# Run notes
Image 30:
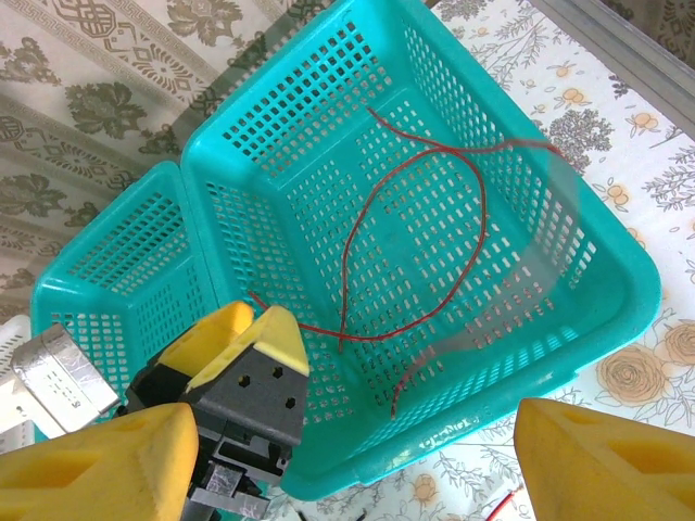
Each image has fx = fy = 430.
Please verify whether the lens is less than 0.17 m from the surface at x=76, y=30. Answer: no
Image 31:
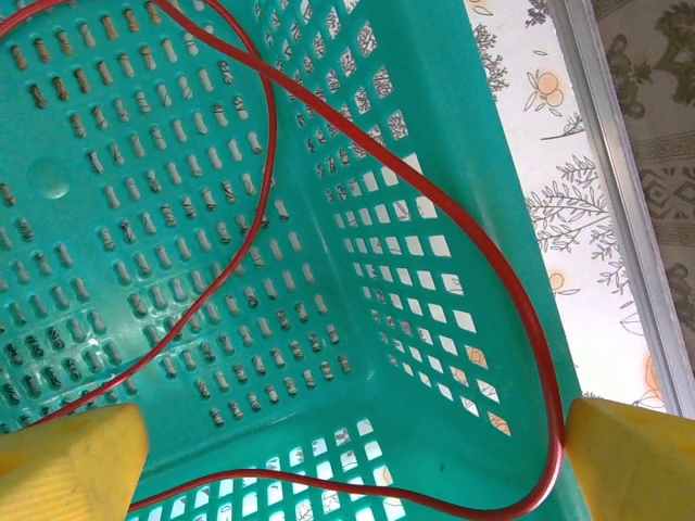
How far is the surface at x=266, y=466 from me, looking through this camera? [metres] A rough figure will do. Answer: about 0.18 m
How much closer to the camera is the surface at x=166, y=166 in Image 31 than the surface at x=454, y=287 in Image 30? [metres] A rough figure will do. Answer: 0.18 m
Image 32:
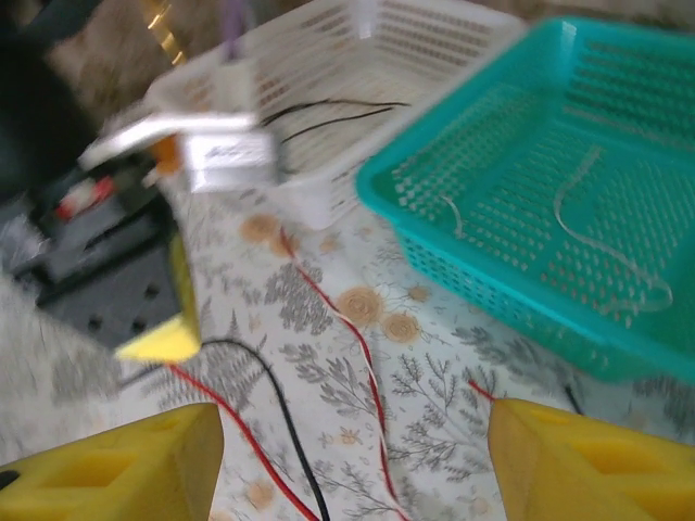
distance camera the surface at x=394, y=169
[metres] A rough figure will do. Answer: about 0.34 m
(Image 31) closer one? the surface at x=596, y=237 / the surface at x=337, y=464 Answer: the surface at x=337, y=464
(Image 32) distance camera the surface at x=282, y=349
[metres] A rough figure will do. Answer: about 0.35 m
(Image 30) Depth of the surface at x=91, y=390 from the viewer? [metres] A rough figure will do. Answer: about 0.19 m
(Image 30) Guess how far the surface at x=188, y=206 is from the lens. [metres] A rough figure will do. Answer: about 0.40 m
